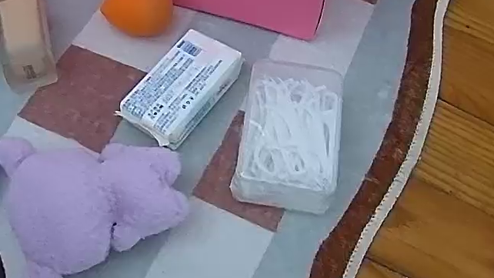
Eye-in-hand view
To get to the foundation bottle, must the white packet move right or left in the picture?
Left

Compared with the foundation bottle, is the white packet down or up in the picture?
Down

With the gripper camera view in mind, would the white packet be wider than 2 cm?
Yes

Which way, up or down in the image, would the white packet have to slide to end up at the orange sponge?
Up

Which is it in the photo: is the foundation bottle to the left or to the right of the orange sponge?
Left

